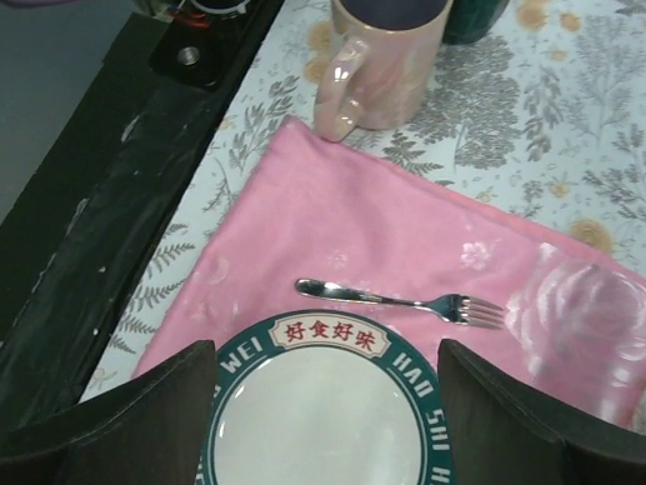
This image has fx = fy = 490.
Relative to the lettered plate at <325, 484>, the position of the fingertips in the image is higher.
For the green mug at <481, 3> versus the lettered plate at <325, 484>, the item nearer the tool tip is the lettered plate.
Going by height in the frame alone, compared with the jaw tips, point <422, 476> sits lower.
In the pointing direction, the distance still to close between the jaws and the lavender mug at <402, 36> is 261 mm.
